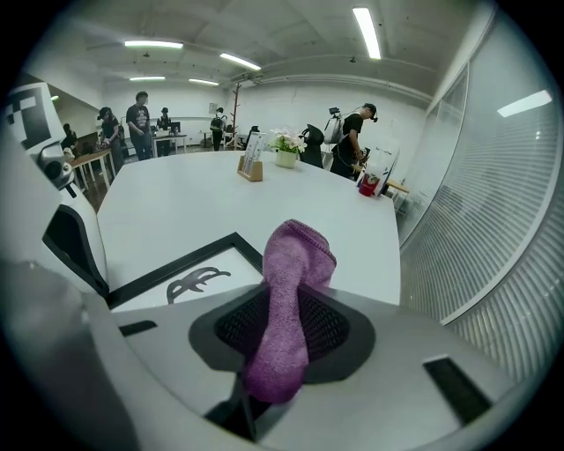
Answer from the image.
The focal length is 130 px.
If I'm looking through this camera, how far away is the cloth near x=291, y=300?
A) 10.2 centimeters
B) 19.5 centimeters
A
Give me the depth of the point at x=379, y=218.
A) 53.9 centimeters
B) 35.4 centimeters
B
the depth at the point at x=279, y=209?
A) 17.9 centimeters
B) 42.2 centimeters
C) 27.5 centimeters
C
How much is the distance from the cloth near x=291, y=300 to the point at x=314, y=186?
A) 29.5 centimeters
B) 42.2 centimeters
B
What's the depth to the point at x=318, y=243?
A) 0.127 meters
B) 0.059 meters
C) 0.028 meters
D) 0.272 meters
A
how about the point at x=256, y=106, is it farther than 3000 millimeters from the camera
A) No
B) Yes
B
